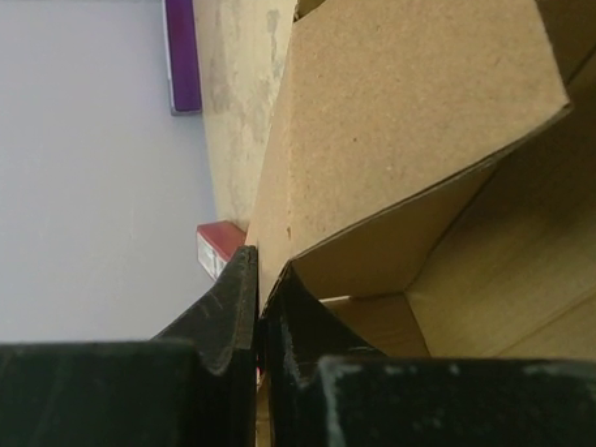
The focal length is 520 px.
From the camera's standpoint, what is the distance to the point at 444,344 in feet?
0.78

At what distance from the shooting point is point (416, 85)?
3.21 inches

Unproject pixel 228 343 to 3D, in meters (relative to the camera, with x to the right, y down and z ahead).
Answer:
(-0.011, 0.019, 0.080)

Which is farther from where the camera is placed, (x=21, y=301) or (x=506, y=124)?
(x=21, y=301)

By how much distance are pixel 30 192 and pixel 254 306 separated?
2.267 ft

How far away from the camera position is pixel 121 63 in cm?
74.7

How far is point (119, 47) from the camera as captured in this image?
0.75 meters

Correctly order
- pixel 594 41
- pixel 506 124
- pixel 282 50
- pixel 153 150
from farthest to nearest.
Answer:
pixel 153 150, pixel 282 50, pixel 594 41, pixel 506 124

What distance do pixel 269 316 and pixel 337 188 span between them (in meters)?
0.03

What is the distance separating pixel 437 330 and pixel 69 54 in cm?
69.5

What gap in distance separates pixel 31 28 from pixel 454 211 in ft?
2.38

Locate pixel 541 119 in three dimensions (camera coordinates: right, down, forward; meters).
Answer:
(0.030, -0.013, 0.064)

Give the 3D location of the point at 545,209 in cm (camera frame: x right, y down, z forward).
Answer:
(8.3, -0.5, 17.6)

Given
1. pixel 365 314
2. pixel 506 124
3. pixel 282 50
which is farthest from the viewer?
pixel 282 50

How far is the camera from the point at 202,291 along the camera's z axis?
74.2 centimetres

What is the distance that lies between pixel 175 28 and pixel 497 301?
647 millimetres

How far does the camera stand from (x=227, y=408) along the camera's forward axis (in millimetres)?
49

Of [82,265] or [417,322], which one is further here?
[82,265]

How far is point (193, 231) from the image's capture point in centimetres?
74.9

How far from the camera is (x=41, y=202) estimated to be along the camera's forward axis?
2.257 feet

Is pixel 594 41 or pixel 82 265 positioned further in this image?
pixel 82 265

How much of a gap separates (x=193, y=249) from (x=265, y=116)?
34.5cm

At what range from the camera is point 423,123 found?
0.08 metres
